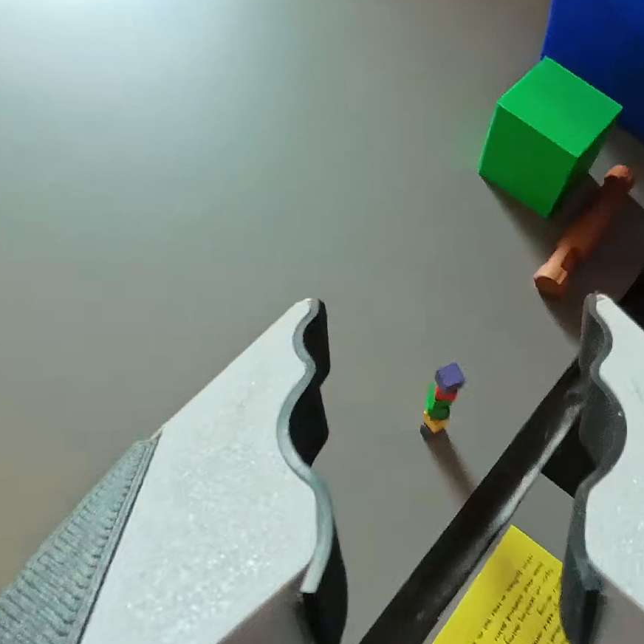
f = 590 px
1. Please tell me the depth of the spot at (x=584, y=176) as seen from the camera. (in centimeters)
The camera is 41.0 cm from the spot at (x=584, y=176).
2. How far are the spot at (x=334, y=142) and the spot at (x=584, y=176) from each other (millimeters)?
The distance is about 180 mm.
